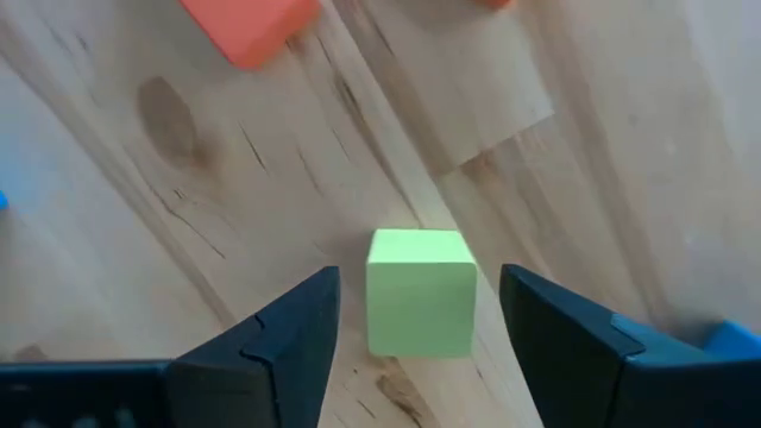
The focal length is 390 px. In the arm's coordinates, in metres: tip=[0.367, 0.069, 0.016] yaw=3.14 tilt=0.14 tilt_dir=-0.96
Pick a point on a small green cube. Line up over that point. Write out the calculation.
Small green cube: at (419, 293)
Spot straight below the gripper: (424, 280)
Error right in the picture ~ -0.001 m
Error up in the picture ~ -0.001 m
Picture right, in the arm's axes = (cos(yaw), sin(yaw)) = (cos(3.14), sin(3.14)) = (-1.000, 0.002)
Picture up, in the arm's axes = (-sin(yaw), cos(yaw)) = (-0.002, -1.000)
Move = error right * picture right + error up * picture up = -0.001 * (-1.000, 0.002) + (-0.001) * (-0.002, -1.000) = (0.001, 0.001) m
New position = tip + move = (0.367, 0.069) + (0.001, 0.001) = (0.368, 0.070) m
Length of the move = sqrt(0.001**2 + 0.001**2) = 0.001 m
Lined up before moving (within 0.02 m)? 0.001 < 0.02, so yes
